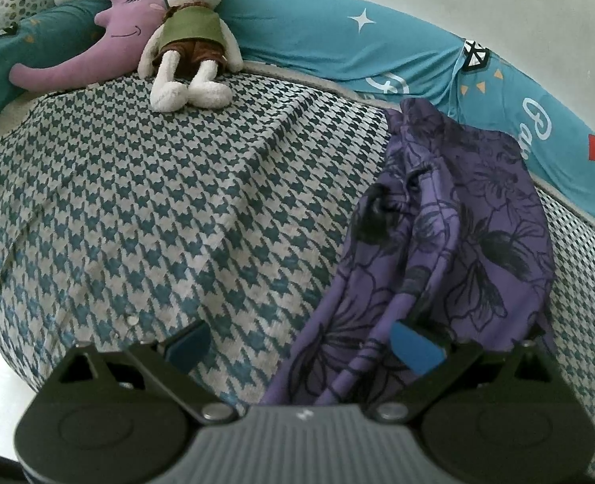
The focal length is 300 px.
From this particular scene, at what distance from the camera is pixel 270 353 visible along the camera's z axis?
0.579 ft

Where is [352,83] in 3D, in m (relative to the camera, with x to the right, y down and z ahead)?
(0.096, -0.282, 0.466)

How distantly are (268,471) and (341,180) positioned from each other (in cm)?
29.0

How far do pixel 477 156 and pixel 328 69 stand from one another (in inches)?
11.72

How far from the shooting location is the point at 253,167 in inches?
11.30

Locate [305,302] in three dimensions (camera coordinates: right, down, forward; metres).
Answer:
(0.006, 0.042, 0.205)

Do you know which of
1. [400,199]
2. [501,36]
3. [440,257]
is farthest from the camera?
[501,36]

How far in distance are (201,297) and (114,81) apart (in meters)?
0.449

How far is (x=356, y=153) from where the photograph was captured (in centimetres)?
34.4

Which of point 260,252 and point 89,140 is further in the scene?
point 89,140

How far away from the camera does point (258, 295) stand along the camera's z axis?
0.684ft

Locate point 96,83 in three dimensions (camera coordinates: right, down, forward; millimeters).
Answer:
(-337, -268, 359)

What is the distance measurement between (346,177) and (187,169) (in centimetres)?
16.7

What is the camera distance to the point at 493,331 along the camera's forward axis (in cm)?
19.8

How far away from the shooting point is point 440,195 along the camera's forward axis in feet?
0.746

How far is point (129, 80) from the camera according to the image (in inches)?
15.40

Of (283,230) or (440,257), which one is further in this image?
(283,230)

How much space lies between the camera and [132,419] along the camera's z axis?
51 millimetres

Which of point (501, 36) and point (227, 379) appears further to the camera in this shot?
point (501, 36)

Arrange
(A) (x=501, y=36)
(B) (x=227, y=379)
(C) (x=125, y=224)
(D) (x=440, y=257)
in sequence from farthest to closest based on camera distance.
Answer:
1. (A) (x=501, y=36)
2. (C) (x=125, y=224)
3. (D) (x=440, y=257)
4. (B) (x=227, y=379)

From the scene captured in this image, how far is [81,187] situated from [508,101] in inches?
25.67

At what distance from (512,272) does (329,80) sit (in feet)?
1.398

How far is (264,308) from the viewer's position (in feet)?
0.655
